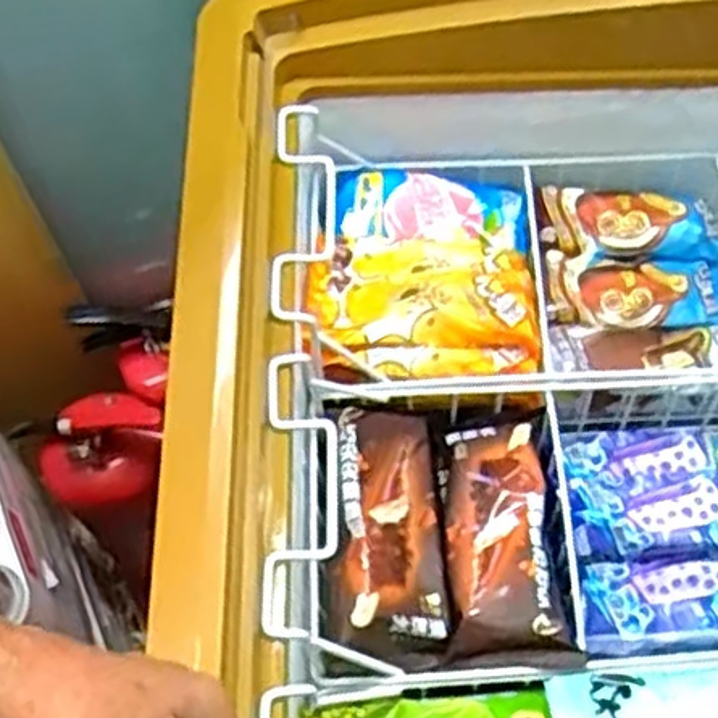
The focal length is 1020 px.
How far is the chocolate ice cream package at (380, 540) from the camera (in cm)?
73.4
